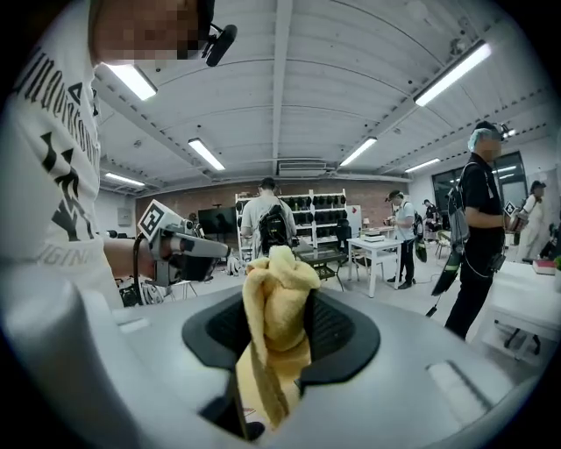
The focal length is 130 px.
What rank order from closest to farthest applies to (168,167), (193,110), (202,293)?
(193,110)
(202,293)
(168,167)

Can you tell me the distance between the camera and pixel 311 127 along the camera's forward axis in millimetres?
2188

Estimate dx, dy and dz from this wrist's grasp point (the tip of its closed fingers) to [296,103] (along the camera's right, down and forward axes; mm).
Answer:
(216, -1825, 1490)

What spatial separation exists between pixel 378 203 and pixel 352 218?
1704 mm

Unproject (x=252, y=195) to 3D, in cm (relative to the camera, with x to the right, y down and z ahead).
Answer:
(-92.8, -78.3, 398.3)

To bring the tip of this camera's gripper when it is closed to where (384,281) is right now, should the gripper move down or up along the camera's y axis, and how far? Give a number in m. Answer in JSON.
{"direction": "down", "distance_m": 1.075}

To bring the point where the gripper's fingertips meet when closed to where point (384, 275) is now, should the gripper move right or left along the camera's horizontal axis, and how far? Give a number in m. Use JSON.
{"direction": "right", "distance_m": 2.046}

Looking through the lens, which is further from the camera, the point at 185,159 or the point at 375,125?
the point at 185,159

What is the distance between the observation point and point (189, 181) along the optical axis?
3.863 metres

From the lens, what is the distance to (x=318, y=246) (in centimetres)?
369.9

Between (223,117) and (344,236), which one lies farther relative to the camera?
(344,236)

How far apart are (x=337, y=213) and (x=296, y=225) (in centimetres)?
122.0

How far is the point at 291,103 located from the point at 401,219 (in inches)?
95.79

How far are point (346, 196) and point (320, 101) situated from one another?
10.706 feet

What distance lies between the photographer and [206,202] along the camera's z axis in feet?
13.007

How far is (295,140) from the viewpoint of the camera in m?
2.613

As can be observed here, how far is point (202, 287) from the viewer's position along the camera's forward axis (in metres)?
2.332

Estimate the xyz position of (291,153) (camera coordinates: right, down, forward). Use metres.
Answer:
(0.218, -1.713, 3.135)

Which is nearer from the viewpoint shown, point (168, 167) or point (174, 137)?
point (174, 137)

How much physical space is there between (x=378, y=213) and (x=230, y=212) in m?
5.085

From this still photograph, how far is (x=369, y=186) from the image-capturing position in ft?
13.837

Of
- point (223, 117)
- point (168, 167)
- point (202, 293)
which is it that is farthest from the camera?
point (168, 167)

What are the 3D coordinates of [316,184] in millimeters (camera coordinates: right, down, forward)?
(1111, -1170, 4154)

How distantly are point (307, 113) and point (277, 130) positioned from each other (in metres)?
0.576

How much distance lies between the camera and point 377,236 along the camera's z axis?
6.102ft

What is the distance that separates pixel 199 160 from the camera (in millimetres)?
3014

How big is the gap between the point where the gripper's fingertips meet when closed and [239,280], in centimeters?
310.0
